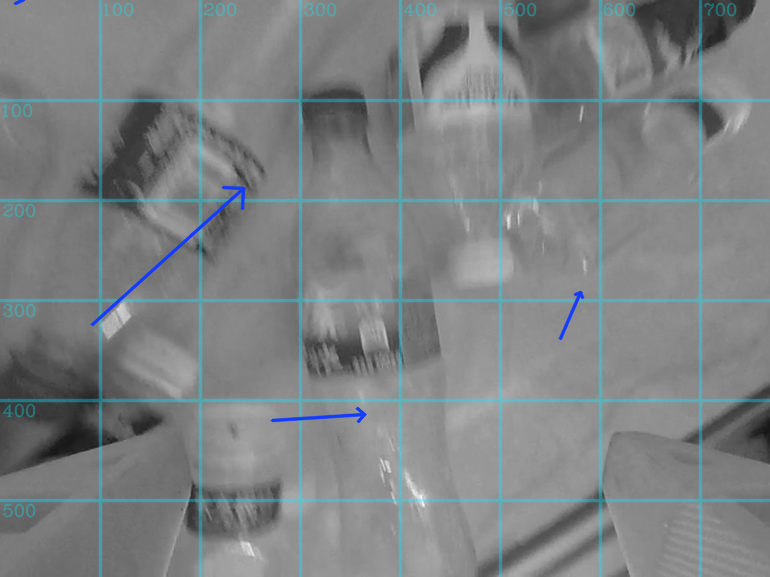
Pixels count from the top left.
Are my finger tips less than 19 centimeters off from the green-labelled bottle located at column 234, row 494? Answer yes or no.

Yes.

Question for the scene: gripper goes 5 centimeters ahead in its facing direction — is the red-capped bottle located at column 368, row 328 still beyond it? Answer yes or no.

Yes.

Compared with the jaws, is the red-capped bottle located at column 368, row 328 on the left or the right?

Left.

